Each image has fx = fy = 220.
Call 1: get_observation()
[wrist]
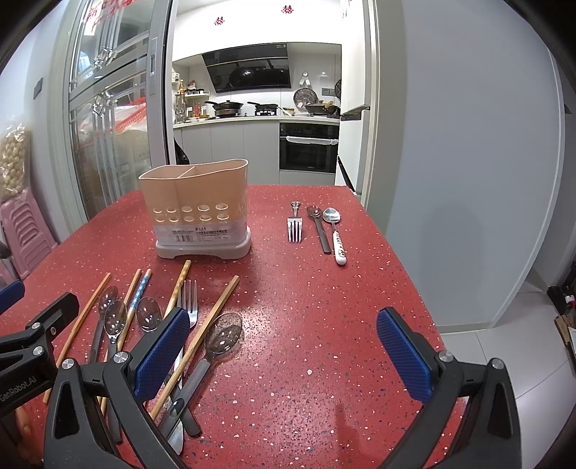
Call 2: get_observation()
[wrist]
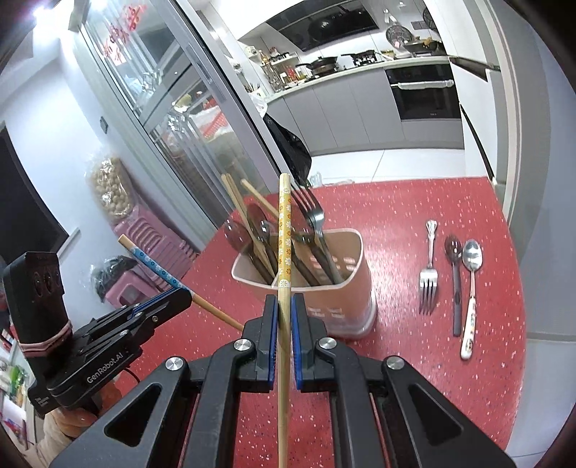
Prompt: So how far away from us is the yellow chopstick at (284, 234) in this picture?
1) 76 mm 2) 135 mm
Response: 2

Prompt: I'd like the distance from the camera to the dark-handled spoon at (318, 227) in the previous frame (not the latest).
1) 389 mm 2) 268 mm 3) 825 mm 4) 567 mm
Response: 1

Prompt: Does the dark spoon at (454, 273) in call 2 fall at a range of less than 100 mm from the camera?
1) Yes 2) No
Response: 2

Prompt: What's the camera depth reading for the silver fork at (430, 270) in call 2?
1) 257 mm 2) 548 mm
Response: 1

